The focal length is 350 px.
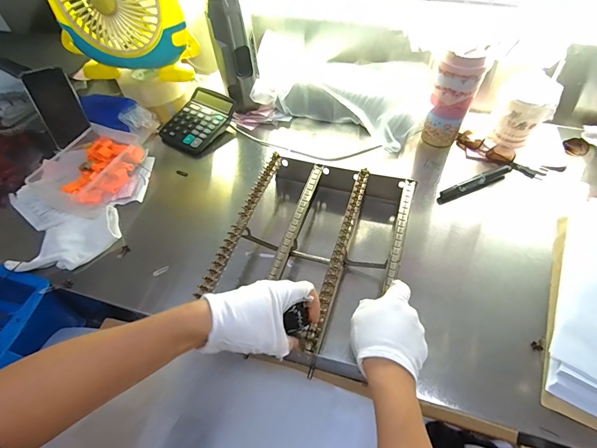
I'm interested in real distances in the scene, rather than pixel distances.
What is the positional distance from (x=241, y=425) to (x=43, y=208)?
1.631 feet

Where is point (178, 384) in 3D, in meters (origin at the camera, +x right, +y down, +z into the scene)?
(-0.148, 0.197, 0.445)

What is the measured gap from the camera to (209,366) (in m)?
0.46

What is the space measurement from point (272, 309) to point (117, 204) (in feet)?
1.36

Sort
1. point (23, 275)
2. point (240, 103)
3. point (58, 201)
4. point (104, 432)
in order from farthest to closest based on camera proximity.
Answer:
point (240, 103) → point (58, 201) → point (23, 275) → point (104, 432)

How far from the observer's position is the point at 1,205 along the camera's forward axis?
0.68 metres

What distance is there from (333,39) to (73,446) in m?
0.81

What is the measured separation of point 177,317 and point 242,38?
0.55 m

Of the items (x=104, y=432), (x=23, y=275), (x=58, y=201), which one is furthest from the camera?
(x=58, y=201)

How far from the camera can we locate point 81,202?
0.61 m

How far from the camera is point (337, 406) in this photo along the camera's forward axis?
1.490ft

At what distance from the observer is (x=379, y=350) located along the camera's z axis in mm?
374

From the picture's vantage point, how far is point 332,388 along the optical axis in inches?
18.16

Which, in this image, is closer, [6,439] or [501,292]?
[6,439]

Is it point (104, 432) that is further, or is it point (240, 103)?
point (240, 103)

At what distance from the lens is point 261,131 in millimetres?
787

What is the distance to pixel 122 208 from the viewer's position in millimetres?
633

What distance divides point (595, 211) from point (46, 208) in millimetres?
995

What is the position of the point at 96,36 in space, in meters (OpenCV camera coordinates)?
(-0.384, -0.356, 0.664)

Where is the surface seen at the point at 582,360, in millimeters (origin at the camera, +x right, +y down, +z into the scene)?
(354, 170, 445)

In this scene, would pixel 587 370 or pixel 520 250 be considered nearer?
pixel 587 370

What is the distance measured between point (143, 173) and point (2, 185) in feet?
0.90

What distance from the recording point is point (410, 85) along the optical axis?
2.439 ft
